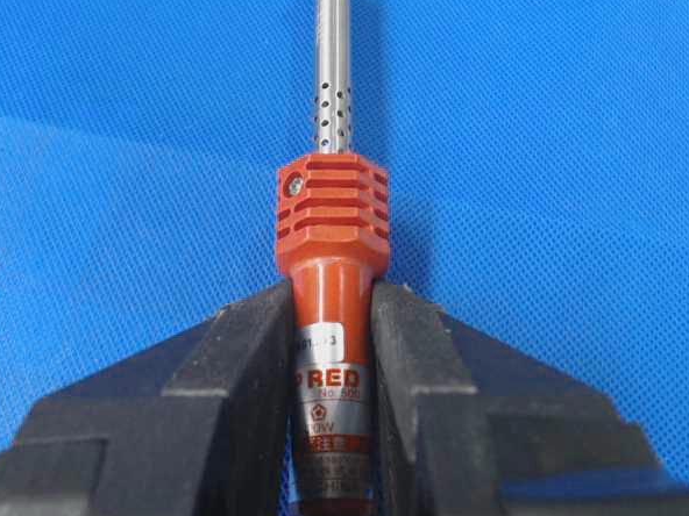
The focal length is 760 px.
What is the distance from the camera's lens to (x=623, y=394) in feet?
0.490

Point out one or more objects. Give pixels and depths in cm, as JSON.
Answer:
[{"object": "soldering iron", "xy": [332, 220], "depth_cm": 14.9}]

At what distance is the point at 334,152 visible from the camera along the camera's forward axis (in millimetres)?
158

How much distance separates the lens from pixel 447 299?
15.8cm

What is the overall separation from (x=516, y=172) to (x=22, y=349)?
111 mm

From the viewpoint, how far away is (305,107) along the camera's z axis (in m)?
0.177

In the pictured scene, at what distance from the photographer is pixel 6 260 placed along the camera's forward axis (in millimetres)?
162

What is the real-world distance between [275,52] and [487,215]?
65mm

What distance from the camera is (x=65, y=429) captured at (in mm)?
74

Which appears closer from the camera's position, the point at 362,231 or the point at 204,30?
the point at 362,231

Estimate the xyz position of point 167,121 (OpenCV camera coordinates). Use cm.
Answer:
(-4.1, -3.2, 17.6)

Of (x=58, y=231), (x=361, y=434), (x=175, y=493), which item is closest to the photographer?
(x=175, y=493)

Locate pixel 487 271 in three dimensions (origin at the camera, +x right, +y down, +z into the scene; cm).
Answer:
(3.0, 0.3, 15.9)

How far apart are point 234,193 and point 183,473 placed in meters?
0.106

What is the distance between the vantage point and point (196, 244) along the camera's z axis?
163mm

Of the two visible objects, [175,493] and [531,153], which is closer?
[175,493]

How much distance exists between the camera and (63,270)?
0.528 feet
